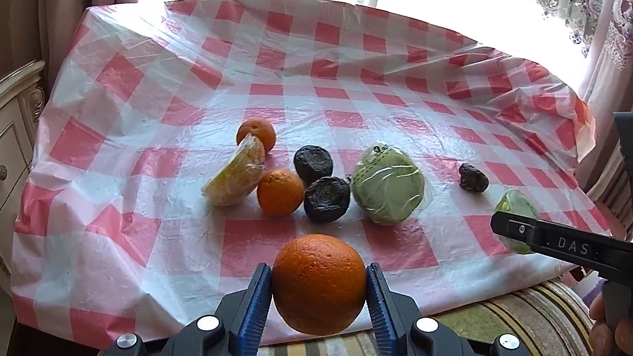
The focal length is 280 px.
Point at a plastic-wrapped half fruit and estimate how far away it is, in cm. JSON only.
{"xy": [241, 174], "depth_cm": 19.8}
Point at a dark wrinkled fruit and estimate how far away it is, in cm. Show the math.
Pixel: (327, 197)
Edge pixels: (304, 199), (350, 199)
Span in the image = 350 - 304 = 46 px
True span ≈ 3.7 cm
Depth = focal length · true span / span in the image = 280 · 3.7 / 46 = 22.5 cm
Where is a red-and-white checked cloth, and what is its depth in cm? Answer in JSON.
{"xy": [120, 246], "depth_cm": 15.9}
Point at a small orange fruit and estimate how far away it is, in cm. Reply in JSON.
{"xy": [319, 274], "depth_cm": 10.4}
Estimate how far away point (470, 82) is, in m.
0.572
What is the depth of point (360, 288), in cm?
10.8
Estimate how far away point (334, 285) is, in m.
0.103
